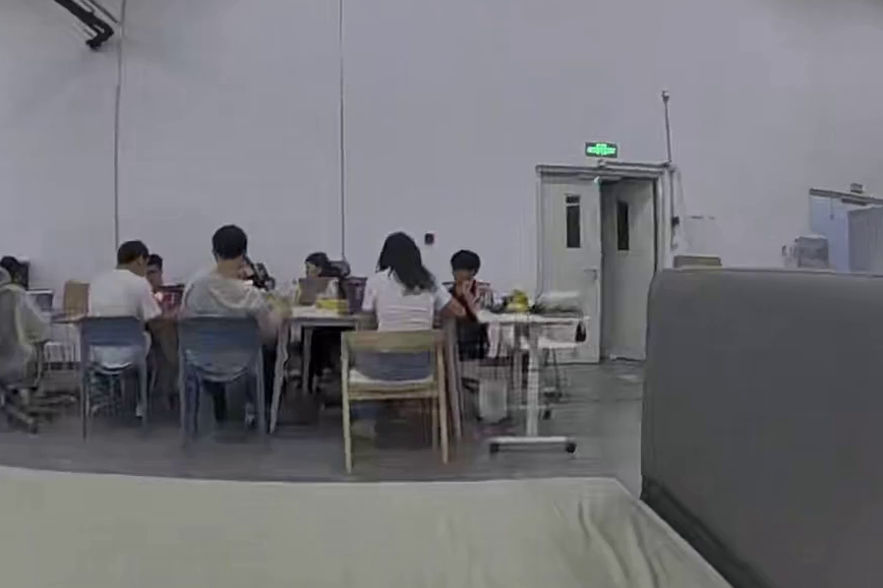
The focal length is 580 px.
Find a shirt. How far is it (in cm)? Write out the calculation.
Pixel: (397, 309)
Edge pixels: (364, 296), (439, 312)
Size in pixels = sqrt((439 - 364)^2 + (312 - 296)^2) = 77 px
True size ≈ 40.1 cm
Depth = focal length * true size / size in pixels = 580 * 40.1 / 77 = 302.1 cm
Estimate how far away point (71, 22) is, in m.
5.631
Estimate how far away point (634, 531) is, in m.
1.026
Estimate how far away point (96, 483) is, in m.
1.334
